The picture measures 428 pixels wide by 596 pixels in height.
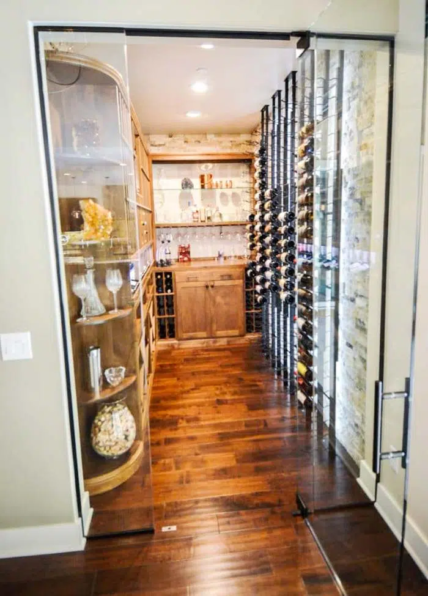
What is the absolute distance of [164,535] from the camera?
197cm

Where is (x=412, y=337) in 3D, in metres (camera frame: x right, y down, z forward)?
(0.63, 0.12, 1.20)

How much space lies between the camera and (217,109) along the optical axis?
4.12 meters

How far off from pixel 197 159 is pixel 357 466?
408 cm

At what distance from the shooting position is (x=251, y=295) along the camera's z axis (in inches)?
198

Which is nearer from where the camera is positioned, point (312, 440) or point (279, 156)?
point (312, 440)

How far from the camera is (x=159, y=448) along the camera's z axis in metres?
2.75

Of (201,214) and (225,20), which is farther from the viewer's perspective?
(201,214)

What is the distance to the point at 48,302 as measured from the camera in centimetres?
173

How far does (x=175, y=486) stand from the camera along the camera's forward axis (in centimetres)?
235

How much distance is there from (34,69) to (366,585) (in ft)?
8.66

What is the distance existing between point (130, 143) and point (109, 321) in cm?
117

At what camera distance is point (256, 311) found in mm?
5070

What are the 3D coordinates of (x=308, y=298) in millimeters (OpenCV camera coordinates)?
(684, 0, 2744)

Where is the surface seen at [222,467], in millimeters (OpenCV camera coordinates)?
(55, 1128, 2514)

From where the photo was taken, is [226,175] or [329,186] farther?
[226,175]

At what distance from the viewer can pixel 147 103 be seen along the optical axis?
3842 millimetres

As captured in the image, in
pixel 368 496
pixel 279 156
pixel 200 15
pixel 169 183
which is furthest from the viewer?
pixel 169 183

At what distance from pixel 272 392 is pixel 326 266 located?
1.77 m

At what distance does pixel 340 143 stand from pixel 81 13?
1441 millimetres

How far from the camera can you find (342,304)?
87.7 inches

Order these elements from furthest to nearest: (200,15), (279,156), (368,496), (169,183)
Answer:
1. (169,183)
2. (279,156)
3. (368,496)
4. (200,15)

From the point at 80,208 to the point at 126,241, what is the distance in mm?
367
